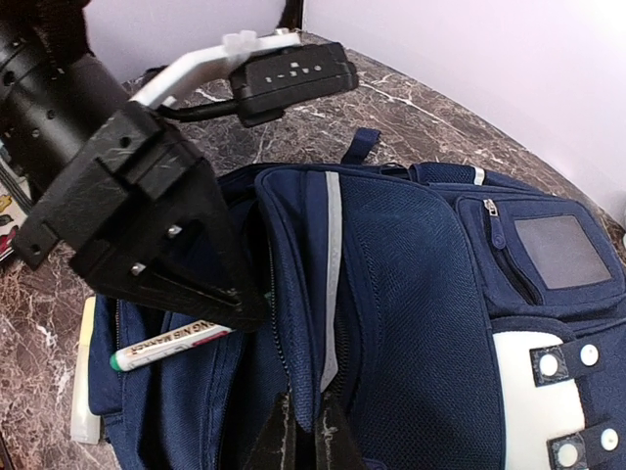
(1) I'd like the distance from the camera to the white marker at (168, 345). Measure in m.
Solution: About 0.145 m.
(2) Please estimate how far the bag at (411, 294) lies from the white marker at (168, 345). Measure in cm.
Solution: About 13.5 cm.
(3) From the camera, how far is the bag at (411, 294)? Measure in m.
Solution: About 0.187 m.
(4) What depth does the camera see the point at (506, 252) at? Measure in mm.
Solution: About 221 mm.
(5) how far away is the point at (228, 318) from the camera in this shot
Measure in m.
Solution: About 0.146 m.
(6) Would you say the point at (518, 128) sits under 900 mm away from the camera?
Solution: Yes.
